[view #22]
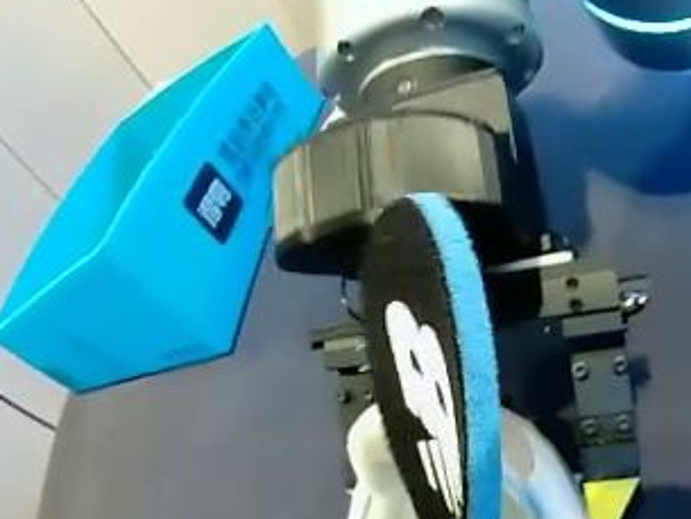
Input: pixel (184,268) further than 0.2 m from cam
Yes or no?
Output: Yes.
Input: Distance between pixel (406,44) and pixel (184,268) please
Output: The vector from pixel (406,44) to pixel (184,268) has a length of 0.251 m.
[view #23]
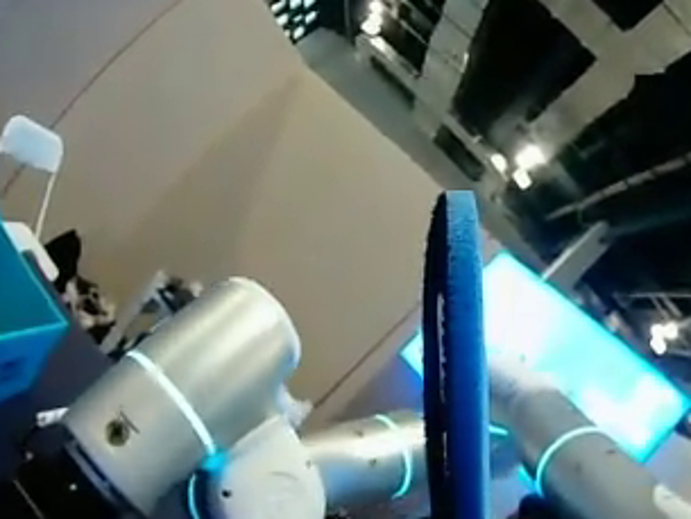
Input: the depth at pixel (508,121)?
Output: The estimated depth of pixel (508,121) from the camera is 8.147 m.
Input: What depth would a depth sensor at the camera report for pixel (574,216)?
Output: The camera sees pixel (574,216) at a depth of 8.363 m.
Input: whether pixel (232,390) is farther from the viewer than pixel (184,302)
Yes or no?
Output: No.
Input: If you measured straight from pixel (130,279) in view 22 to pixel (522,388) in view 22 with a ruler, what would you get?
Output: As the crow flies, pixel (130,279) in view 22 to pixel (522,388) in view 22 is 0.266 m.
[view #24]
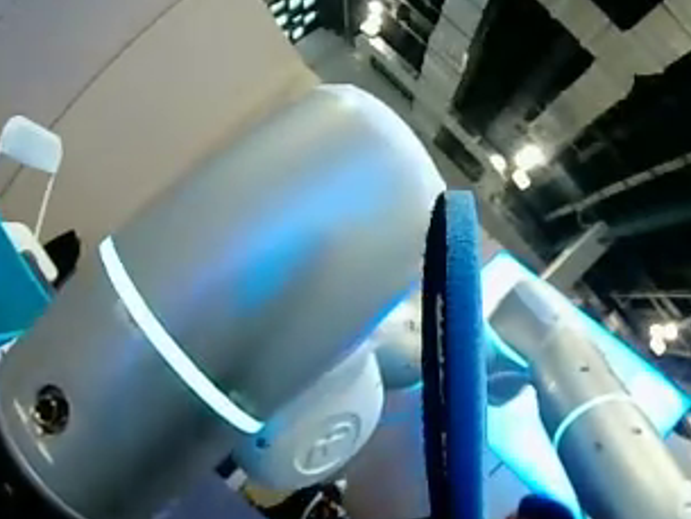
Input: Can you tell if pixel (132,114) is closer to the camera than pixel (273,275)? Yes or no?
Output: No.
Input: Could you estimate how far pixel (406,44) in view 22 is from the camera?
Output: From the lens, pixel (406,44) in view 22 is about 0.165 m away.
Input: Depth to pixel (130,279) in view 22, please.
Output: The distance from the camera to pixel (130,279) in view 22 is 0.317 m.
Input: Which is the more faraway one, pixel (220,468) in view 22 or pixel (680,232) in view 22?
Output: Checking pixel (220,468) in view 22 against pixel (680,232) in view 22, the farther from the camera turns out to be pixel (220,468) in view 22.
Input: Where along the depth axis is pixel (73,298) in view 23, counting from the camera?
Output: The distance from the camera to pixel (73,298) in view 23 is 1.938 m.
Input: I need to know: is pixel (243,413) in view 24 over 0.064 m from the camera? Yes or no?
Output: Yes.
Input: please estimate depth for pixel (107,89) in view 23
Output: From the look of it, pixel (107,89) in view 23 is 2.057 m from the camera.
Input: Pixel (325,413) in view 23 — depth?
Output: The distance between the lens and pixel (325,413) in view 23 is 2.166 m.
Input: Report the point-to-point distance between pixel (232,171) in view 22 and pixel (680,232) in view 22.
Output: From pixel (232,171) in view 22 to pixel (680,232) in view 22 it is 0.361 m.
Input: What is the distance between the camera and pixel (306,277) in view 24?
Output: The depth of pixel (306,277) in view 24 is 0.154 m.
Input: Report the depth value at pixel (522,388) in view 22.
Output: Pixel (522,388) in view 22 is at a depth of 0.227 m.
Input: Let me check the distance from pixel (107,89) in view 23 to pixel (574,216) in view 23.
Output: As the crow flies, pixel (107,89) in view 23 to pixel (574,216) in view 23 is 8.350 m.
